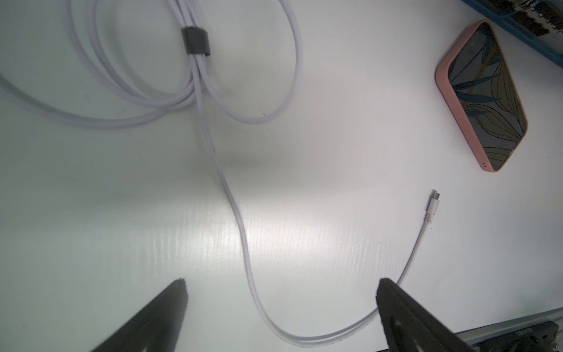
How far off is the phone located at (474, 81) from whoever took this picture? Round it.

From where the picture was taken, the phone located at (474, 81) is about 20 cm away.

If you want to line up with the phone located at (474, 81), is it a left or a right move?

The lateral correction needed for the phone located at (474, 81) is to the right.

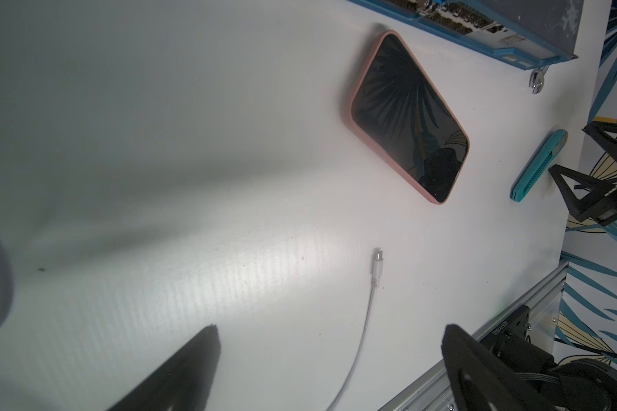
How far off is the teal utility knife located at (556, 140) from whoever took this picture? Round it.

From where the picture was taken, the teal utility knife located at (556, 140) is about 34 cm away.

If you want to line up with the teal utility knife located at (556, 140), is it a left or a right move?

The lateral correction needed for the teal utility knife located at (556, 140) is to the right.

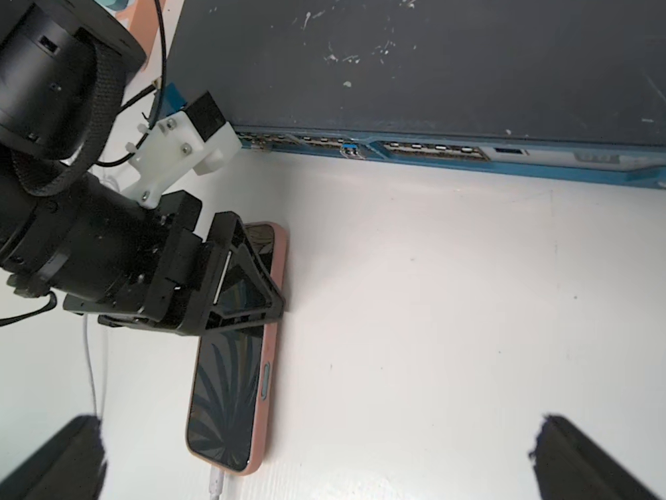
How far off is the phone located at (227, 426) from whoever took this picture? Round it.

From where the picture was taken, the phone located at (227, 426) is about 29 cm away.

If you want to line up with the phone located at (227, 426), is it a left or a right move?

The lateral correction needed for the phone located at (227, 426) is to the left.

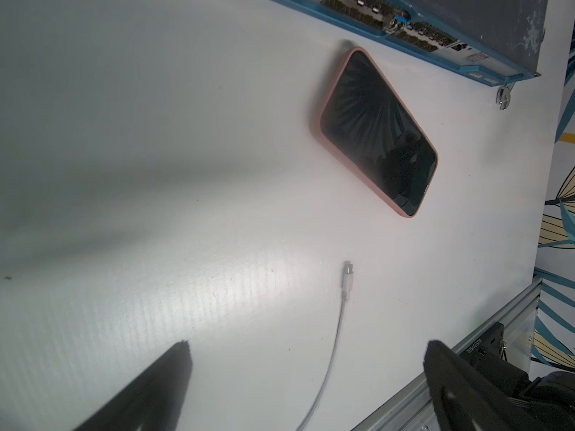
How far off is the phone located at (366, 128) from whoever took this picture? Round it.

From where the picture was taken, the phone located at (366, 128) is about 20 cm away.

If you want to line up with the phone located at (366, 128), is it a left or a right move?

The lateral correction needed for the phone located at (366, 128) is to the right.

